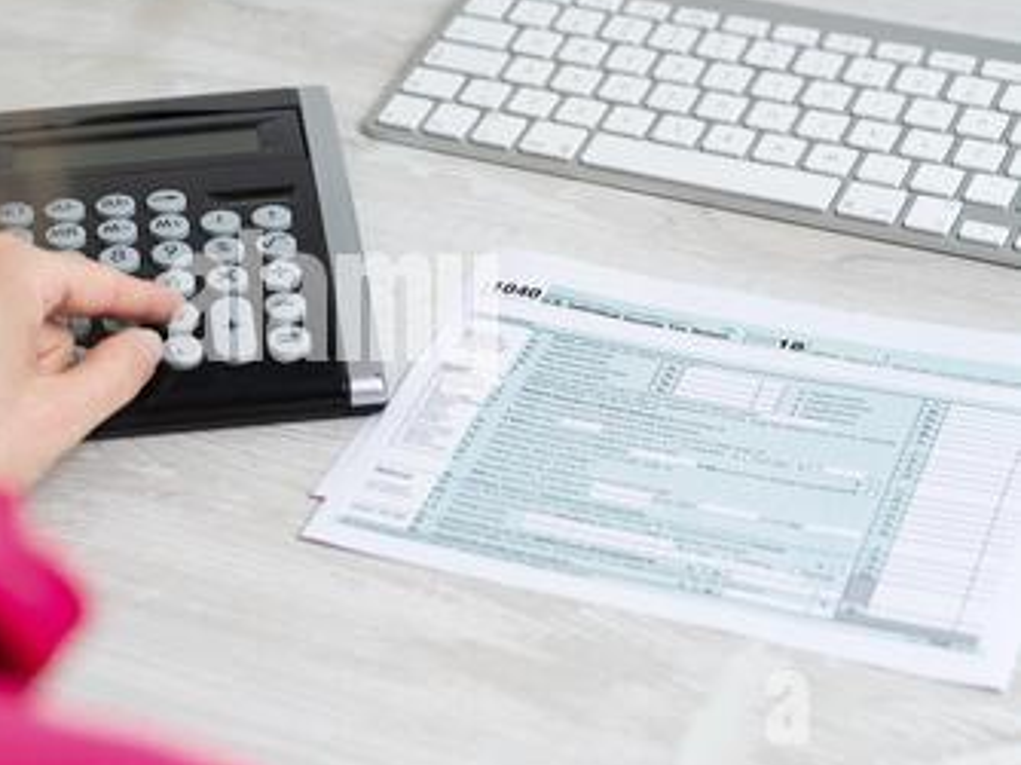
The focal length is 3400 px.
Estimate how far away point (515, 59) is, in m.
1.25
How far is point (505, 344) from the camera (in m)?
1.12
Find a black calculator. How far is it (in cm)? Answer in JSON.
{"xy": [194, 240], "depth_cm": 114.6}
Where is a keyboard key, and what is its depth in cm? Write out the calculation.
Location: (710, 172)
Edges: (588, 148), (833, 194)
Apparent size = √((833 − 588)² + (194 − 148)²) = 249 px
Real size ≈ 8.7 cm
Distance from the camera = focal length × real size / apparent size = 3400 × 8.7 / 249 = 118.8 cm
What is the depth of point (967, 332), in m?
1.12
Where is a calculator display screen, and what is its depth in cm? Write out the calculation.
Location: (136, 148)
Edges: (13, 157), (261, 139)
Apparent size = √((261 − 13)² + (157 − 139)²) = 249 px
Real size ≈ 8.8 cm
Distance from the camera = focal length × real size / apparent size = 3400 × 8.8 / 249 = 120.2 cm
